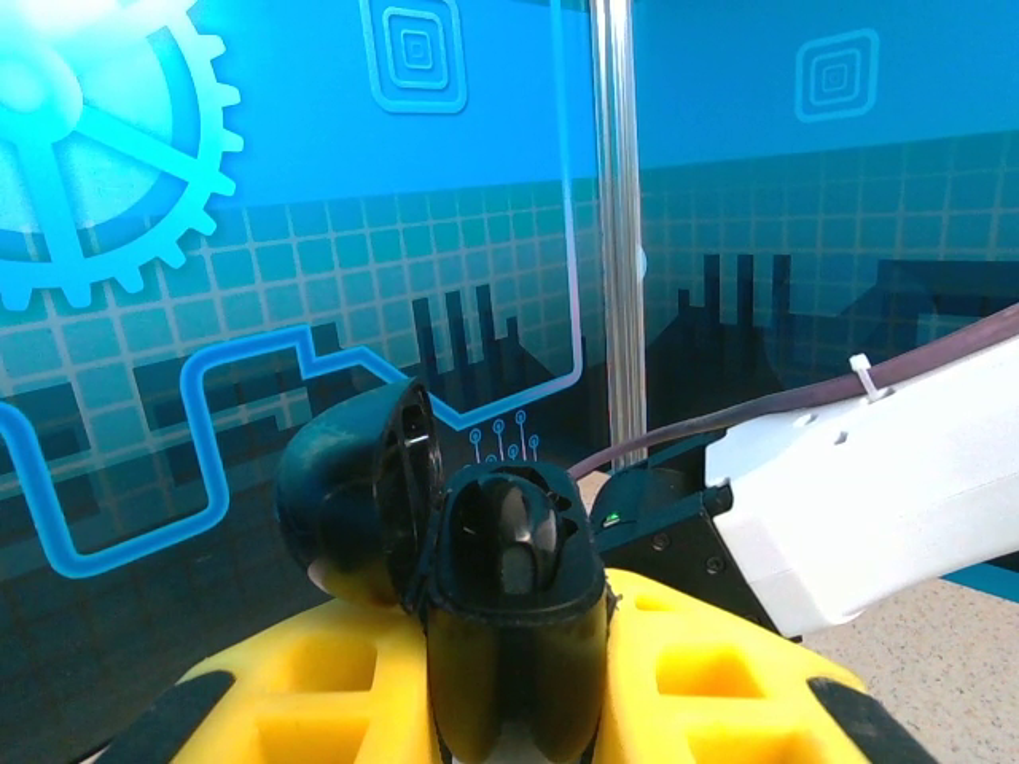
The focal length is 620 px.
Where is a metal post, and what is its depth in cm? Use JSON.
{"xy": [628, 166], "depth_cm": 78.3}
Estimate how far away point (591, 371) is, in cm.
85.4
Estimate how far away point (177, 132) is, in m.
0.47
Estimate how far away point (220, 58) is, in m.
0.49
